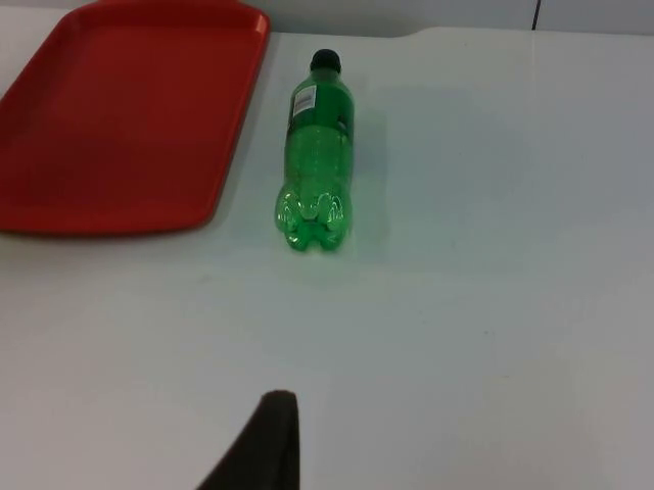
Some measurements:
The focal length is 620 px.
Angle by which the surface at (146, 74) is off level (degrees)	0
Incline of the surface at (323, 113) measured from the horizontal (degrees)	15
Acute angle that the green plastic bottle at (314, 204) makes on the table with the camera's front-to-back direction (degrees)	7
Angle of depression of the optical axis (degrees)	48
